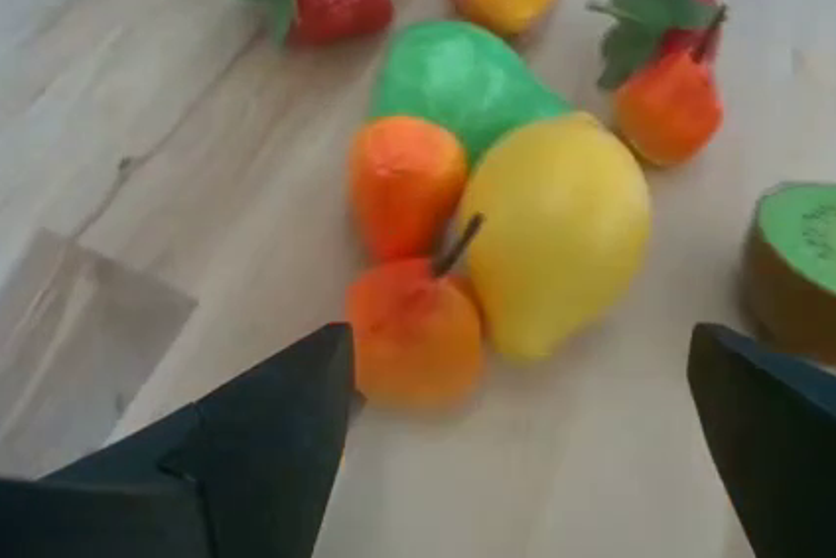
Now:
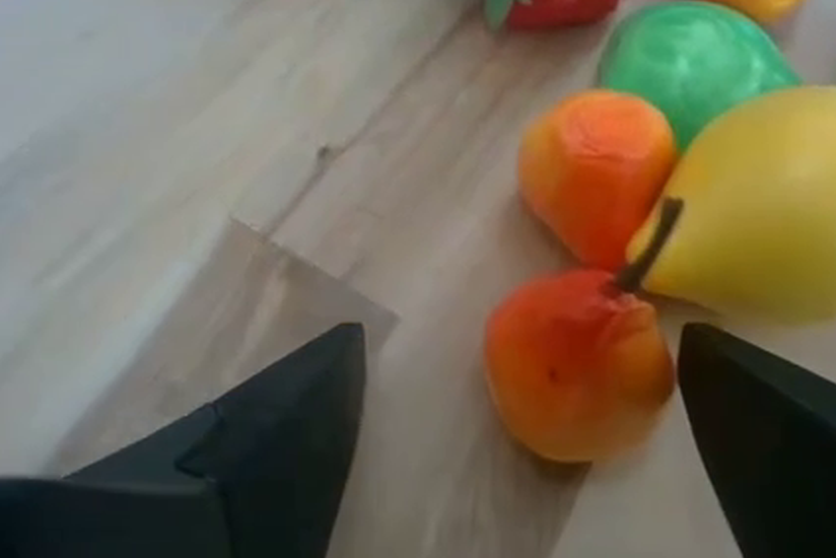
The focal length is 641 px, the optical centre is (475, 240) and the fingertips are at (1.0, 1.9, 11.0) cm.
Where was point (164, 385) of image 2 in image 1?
out of view
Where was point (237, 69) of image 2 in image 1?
[36, 90]
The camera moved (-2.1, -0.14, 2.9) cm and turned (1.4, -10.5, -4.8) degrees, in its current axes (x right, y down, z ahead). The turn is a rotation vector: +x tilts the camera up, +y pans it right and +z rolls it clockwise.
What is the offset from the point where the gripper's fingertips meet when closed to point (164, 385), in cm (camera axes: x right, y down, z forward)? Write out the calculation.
In image 1: out of view, so can't triangulate
Depth ~ 11.0 cm
Right of the camera = (x - centre x) * depth / focal length = (164 - 475) * 11.0 / 641 = -5.3 cm
Down from the camera = (y - centre y) * depth / focal length = (385 - 240) * 11.0 / 641 = 2.5 cm
From the fingertips = (right, down, depth) - fingertips = (-5.3, 2.5, 11.0) - (1.0, 1.9, 11.0) = (-6.3, 0.6, 0.0) cm
Would closing now pinch that exact spot? no
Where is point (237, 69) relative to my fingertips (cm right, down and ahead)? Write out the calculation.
In image 1: (36, 90)
Lens distortion: small, but there's too little parallax to triangulate reliably
Depth ~ 14.7 cm
Right of the camera = (x - centre x) * depth / focal length = (237 - 475) * 14.7 / 641 = -5.5 cm
Down from the camera = (y - centre y) * depth / focal length = (69 - 240) * 14.7 / 641 = -3.9 cm
From the fingertips = (right, down, depth) - fingertips = (-5.5, -3.9, 14.7) - (1.0, 1.9, 11.0) = (-6.5, -5.8, 3.7) cm
Would closing now pinch that exact spot? no
